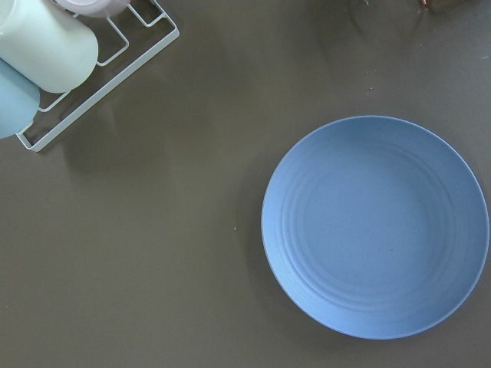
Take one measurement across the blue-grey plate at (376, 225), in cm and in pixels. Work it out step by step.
Actual span ≈ 22.5 cm
Edge pixels: (375, 116), (375, 338)
Apparent span = 338 - 116 = 222 px
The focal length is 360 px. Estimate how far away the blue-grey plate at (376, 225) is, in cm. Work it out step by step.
Depth = focal length × actual span / apparent span = 360 × 22.5 / 222 = 36.5 cm
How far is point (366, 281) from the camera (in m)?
0.375
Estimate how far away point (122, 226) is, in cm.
40.8
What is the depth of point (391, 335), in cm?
34.8
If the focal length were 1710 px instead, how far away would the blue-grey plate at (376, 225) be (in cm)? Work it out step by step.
Depth = focal length × actual span / apparent span = 1710 × 22.5 / 222 = 173.3 cm
